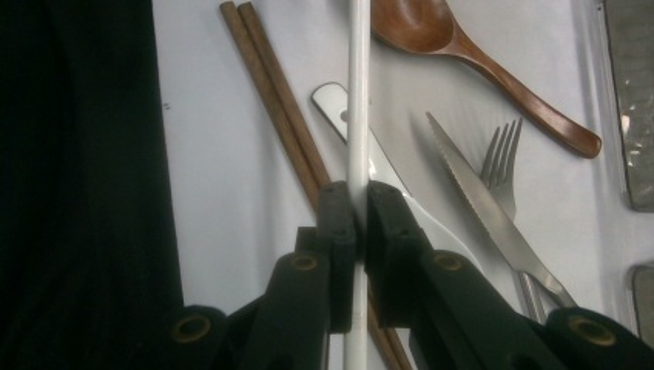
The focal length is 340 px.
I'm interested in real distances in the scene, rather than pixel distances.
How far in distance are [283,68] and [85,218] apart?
0.438 feet

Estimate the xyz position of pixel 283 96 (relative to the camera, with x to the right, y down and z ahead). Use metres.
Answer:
(-0.020, -0.041, 0.156)

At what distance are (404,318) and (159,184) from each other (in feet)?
0.395

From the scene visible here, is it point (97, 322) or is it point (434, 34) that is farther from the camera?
point (97, 322)

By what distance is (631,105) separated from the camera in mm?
203

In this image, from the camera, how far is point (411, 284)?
2.84 inches

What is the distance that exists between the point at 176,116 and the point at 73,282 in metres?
0.118

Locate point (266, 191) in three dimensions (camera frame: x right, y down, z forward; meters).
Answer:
(-0.028, 0.003, 0.158)

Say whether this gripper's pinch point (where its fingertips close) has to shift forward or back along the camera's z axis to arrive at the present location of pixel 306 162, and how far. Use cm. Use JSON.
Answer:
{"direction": "forward", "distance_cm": 4.7}

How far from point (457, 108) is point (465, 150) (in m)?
0.023

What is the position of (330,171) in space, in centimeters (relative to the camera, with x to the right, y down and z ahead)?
(0.2, -0.7, 16.6)

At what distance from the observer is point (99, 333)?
7.70 inches

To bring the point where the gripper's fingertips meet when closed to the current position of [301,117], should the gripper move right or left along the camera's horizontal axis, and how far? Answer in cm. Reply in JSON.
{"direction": "left", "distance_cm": 2.1}

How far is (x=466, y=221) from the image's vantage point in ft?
0.606

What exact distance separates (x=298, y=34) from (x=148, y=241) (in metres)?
0.135

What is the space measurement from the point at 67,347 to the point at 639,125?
0.363m

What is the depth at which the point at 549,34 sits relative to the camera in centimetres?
20.3

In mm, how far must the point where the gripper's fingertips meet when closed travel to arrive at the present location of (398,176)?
69

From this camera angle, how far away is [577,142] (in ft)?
0.647

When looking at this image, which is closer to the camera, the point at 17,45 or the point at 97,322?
the point at 17,45

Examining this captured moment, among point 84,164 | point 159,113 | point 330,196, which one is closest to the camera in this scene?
point 330,196

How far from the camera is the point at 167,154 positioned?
148 millimetres

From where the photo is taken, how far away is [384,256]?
0.072 meters

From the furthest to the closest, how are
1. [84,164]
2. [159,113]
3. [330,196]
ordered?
1. [84,164]
2. [159,113]
3. [330,196]

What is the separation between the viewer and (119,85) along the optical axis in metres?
0.160

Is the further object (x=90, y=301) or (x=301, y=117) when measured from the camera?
(x=90, y=301)

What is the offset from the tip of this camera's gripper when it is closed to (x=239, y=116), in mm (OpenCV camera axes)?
(-49, -39, 43)
